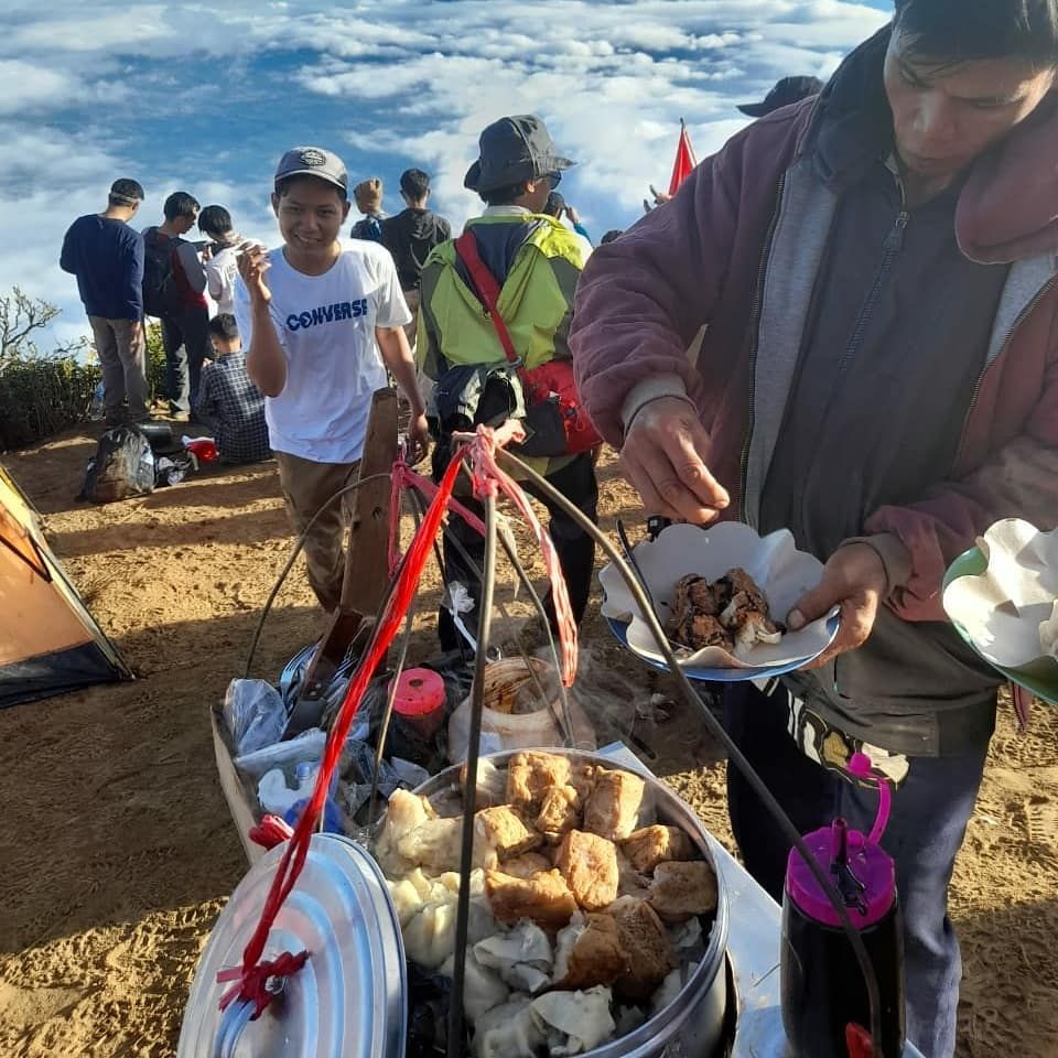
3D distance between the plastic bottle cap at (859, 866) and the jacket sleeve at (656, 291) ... 617 millimetres.
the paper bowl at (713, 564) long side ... 248 millimetres.
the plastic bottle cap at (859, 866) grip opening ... 83 millimetres.
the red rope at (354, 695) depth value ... 832 millimetres.
